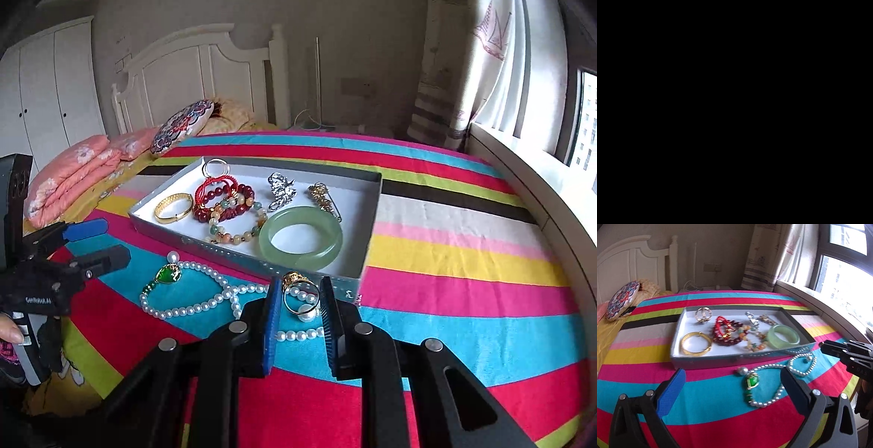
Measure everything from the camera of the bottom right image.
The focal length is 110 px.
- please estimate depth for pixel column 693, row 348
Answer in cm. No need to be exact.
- 20 cm.
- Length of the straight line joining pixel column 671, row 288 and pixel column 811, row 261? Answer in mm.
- 1314 mm.
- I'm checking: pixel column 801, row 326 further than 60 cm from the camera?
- No.
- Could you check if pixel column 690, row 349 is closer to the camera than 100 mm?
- No.
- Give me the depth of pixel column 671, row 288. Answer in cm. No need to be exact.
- 91 cm.
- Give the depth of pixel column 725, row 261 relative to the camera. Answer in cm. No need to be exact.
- 96 cm.
